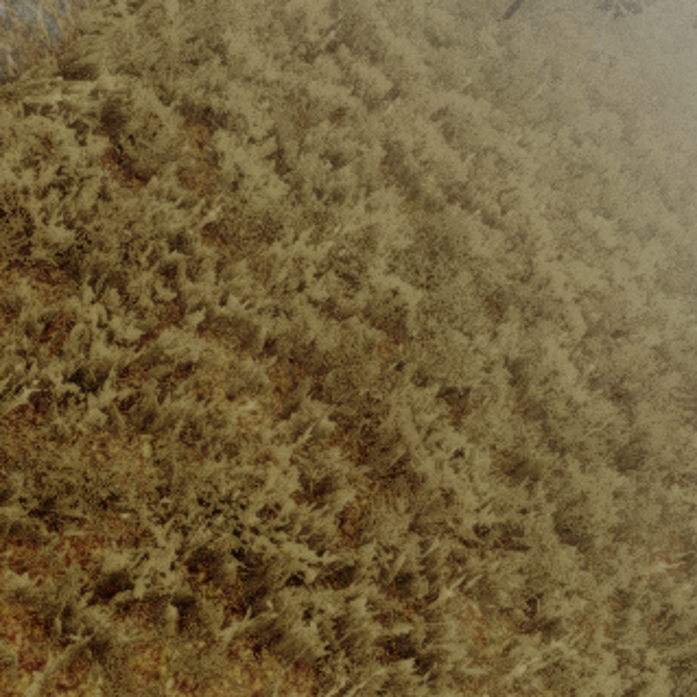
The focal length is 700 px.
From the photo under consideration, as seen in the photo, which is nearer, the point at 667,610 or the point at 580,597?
the point at 580,597

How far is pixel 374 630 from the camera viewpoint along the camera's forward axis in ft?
13.0

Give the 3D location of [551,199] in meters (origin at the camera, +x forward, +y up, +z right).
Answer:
(8.32, 1.86, 2.54)

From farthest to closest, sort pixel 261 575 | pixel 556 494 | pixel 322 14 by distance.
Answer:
pixel 322 14 > pixel 556 494 > pixel 261 575

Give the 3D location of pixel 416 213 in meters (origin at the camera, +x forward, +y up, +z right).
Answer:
(6.90, 1.38, 0.70)

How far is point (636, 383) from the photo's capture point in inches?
262

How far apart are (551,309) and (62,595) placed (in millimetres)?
5112

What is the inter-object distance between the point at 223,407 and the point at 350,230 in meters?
1.72

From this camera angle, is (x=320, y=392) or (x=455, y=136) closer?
(x=320, y=392)

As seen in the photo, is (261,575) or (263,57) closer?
(261,575)

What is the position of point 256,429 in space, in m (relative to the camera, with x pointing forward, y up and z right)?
(4.67, -0.50, -0.57)

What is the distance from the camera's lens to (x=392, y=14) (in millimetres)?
7946

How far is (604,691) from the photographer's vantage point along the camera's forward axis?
4.49m

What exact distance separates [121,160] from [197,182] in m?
0.58

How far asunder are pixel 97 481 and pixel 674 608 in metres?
4.23

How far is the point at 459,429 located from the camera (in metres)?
5.43

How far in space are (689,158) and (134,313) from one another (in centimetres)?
1241

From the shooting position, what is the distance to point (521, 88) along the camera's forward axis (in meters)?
9.11

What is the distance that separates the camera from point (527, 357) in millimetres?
6274

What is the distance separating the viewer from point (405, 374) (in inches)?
204

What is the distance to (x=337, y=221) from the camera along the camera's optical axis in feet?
17.8

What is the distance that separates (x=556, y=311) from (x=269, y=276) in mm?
3131

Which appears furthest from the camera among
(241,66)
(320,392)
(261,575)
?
(241,66)
